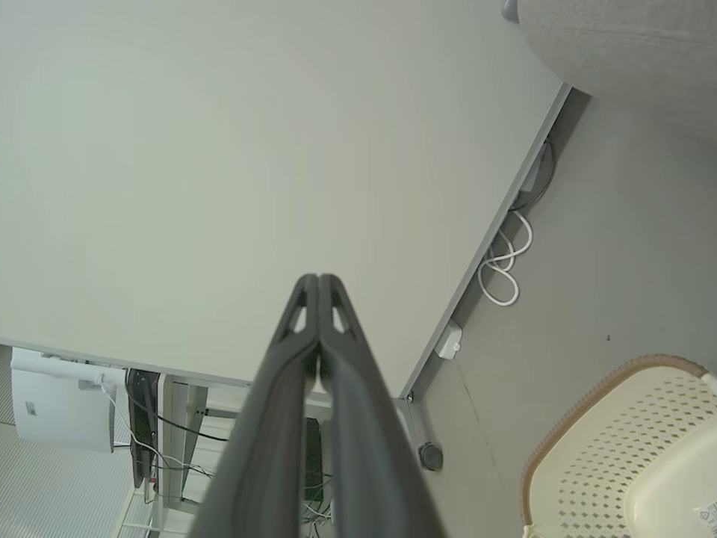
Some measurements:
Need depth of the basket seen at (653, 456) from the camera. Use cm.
45.9

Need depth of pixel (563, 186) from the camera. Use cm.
73.2

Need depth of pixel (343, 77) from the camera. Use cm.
61.5

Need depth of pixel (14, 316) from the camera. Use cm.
78.7

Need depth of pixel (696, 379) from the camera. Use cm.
36.7

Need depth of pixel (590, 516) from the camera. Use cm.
47.3

